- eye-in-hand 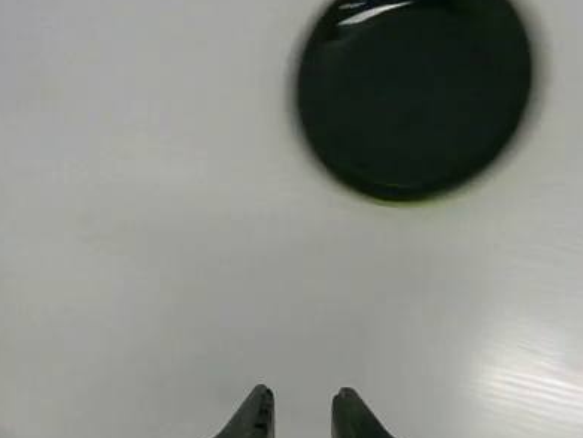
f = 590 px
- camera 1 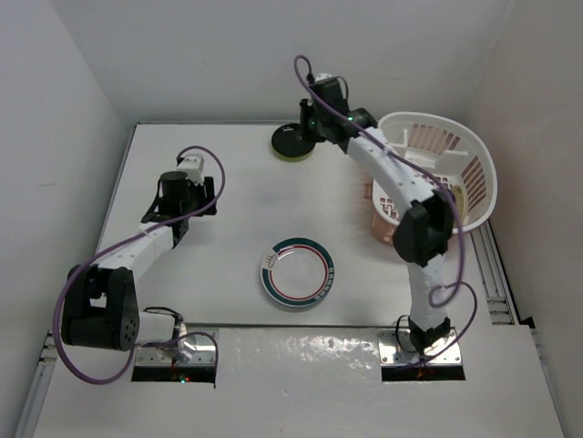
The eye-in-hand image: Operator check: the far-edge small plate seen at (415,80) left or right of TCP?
Right.
